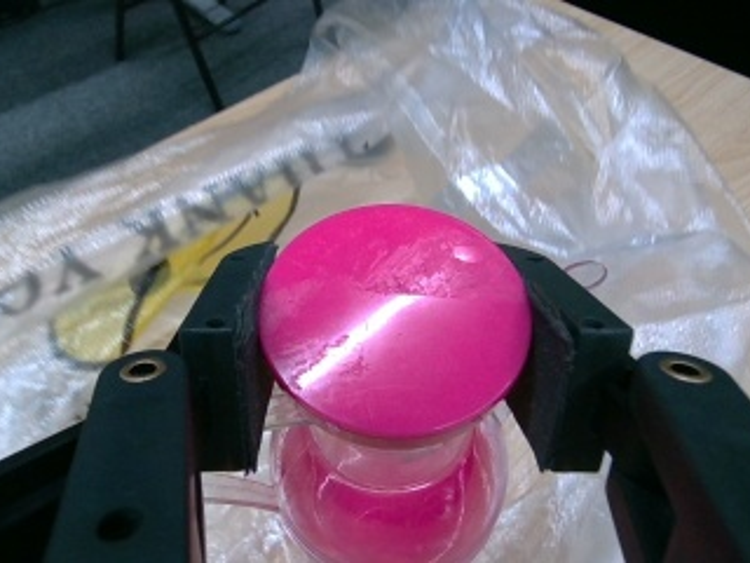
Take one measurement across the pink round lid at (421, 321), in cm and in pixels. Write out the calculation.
Actual size ≈ 4.5 cm
Endpoints: (261, 321), (528, 321)
Size in the image = 528 - 261 = 267 px
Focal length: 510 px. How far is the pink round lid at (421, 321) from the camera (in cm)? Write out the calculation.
Distance = focal length * actual size / size in the image = 510 * 4.5 / 267 = 8.6 cm
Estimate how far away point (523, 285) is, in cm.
9.1
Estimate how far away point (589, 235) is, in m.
0.152
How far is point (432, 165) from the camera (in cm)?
17.2
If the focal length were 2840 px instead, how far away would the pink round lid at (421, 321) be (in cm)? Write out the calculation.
Distance = focal length * actual size / size in the image = 2840 * 4.5 / 267 = 47.9 cm
